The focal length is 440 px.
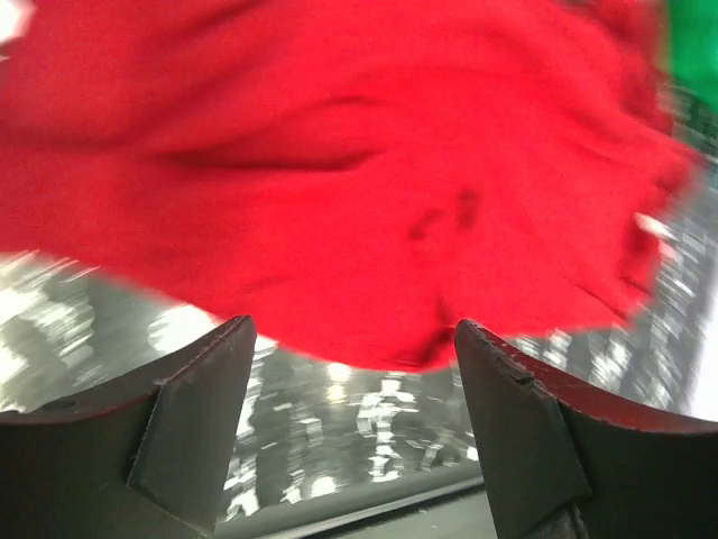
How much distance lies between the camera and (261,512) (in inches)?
12.65

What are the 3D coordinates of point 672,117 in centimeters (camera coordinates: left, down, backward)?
(-35.3, -17.7, -48.9)

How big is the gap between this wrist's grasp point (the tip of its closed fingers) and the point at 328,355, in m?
0.178

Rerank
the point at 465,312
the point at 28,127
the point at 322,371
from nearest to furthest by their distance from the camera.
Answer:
the point at 28,127
the point at 322,371
the point at 465,312

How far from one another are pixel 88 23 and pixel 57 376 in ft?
0.598

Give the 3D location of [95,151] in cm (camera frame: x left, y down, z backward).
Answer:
(13.3, -6.1, -21.7)

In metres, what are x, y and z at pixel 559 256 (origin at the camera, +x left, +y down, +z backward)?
(-0.193, -0.017, -0.424)

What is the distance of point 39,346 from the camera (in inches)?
9.02

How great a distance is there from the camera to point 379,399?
35.8 centimetres

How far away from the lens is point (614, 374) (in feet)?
1.801

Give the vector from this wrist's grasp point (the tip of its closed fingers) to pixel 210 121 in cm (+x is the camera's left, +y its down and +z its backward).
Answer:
(7.9, -10.1, -8.5)

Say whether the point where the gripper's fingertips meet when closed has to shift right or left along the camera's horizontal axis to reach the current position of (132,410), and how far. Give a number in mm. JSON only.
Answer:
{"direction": "left", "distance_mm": 37}

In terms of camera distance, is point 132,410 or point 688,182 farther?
point 688,182

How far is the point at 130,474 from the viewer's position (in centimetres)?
7.2

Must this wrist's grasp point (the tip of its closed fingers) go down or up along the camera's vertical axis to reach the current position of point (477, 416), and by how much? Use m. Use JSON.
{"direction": "down", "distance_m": 0.023}

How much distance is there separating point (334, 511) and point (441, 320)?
0.591 feet

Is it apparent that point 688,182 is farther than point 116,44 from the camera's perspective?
Yes

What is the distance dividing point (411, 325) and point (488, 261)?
9.4 cm

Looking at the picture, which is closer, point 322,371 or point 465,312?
point 322,371

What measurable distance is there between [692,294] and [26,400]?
0.763 meters

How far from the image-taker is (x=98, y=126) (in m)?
0.218

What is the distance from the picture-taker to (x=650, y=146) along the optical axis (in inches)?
17.05

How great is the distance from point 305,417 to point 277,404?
2.7 cm

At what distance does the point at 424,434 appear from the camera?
1.291 feet

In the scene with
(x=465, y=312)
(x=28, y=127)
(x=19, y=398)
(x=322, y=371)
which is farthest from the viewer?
(x=465, y=312)

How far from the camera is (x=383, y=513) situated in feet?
1.276

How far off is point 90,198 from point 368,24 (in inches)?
7.20
